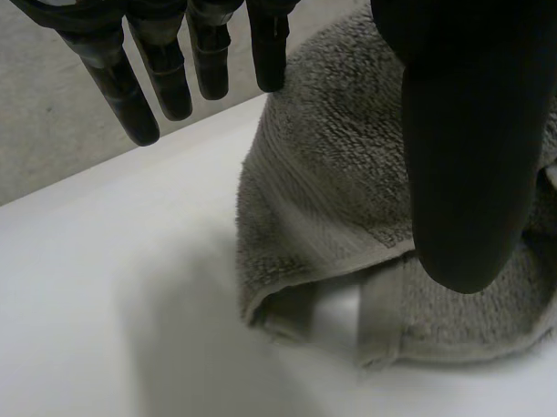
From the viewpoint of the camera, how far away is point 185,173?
0.453 metres

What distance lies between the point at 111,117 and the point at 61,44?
117 millimetres

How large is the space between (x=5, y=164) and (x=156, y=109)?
0.232 m

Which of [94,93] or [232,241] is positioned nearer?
[232,241]

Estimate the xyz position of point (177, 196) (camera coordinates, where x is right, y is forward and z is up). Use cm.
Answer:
(-11.5, 40.7, 1.4)

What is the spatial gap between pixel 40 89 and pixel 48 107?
0.085 ft

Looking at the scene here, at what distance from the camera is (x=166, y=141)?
1.930 ft

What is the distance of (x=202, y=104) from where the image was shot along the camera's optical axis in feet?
2.105

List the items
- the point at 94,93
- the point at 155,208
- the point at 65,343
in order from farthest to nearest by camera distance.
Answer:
1. the point at 94,93
2. the point at 155,208
3. the point at 65,343

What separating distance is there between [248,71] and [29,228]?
1.453 ft

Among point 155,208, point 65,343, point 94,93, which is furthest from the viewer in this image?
point 94,93

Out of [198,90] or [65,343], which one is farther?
[198,90]

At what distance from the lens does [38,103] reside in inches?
20.38

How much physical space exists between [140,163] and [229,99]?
21.9cm

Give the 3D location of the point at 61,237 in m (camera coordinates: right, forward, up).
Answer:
(-0.238, 0.390, -0.032)

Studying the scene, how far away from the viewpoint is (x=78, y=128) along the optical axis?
21.76 inches

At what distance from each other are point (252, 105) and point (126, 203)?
0.306 metres

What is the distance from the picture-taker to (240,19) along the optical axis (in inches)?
24.97

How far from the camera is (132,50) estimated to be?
560 millimetres

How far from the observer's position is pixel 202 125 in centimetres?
61.2

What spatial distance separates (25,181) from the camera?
534 mm

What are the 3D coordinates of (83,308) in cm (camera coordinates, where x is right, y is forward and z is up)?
(-15.9, 28.9, -8.2)
